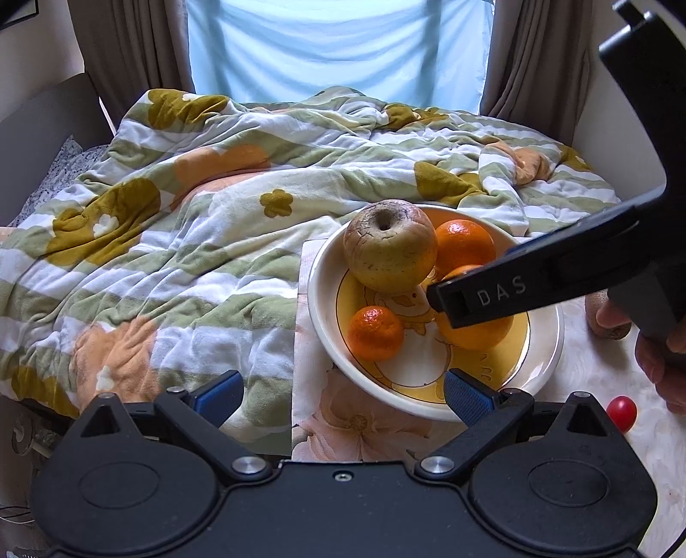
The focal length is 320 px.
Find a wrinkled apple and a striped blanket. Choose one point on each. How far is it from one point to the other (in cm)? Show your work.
Wrinkled apple: at (389, 241), depth ≈ 20.6 cm
Striped blanket: at (155, 274), depth ≈ 51.6 cm
Gap across the image ≈ 37.5 cm
Depth gap = 51.6 - 20.6 = 31.0 cm
Total distance = √(gap across the image² + depth gap²) = √(37.5² + 31.0²) = 48.7 cm
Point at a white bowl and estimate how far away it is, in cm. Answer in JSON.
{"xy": [408, 382], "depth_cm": 20.4}
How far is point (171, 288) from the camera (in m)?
0.50
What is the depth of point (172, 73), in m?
0.88
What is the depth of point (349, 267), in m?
0.23
